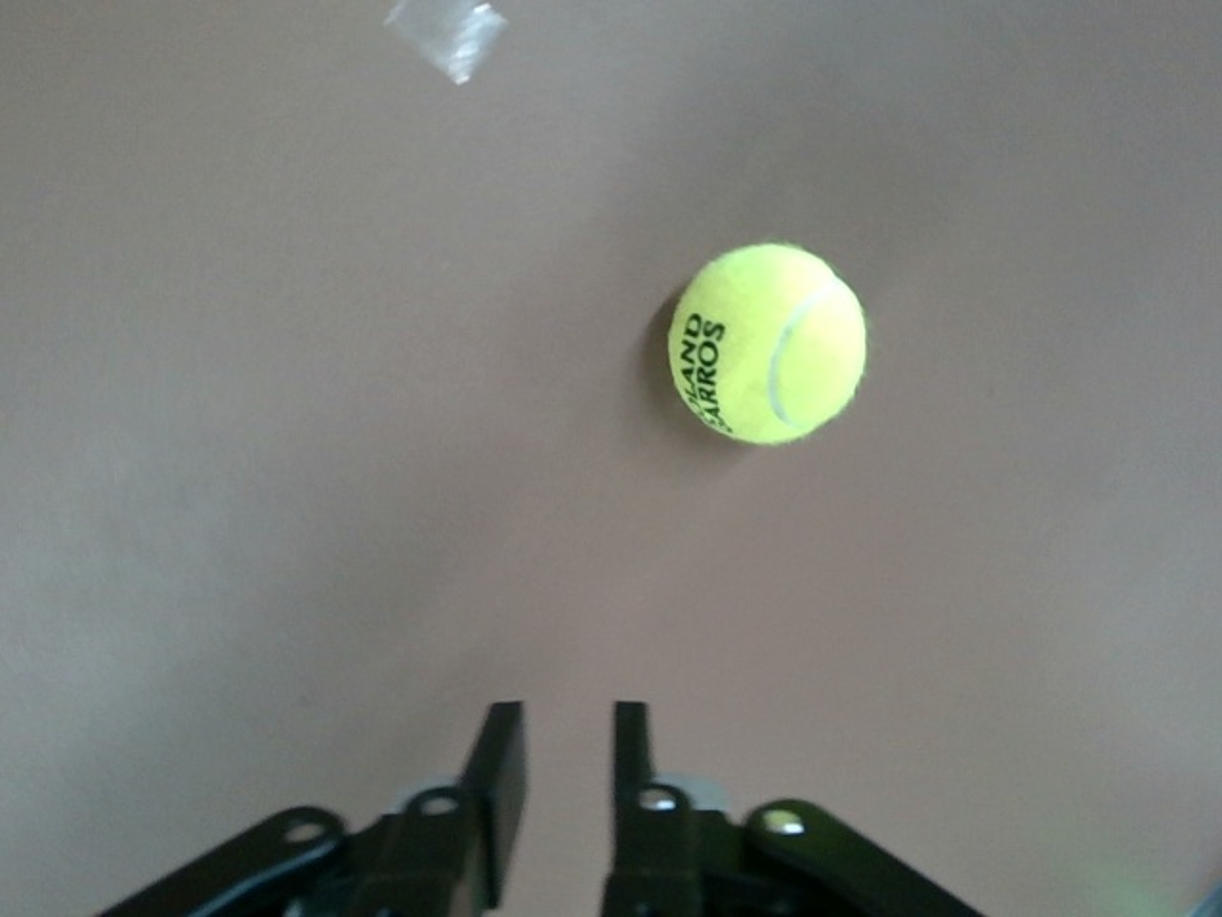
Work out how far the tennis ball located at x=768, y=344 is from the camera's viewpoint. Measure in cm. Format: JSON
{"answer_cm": 23.2}

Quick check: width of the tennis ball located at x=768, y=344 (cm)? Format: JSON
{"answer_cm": 6.7}

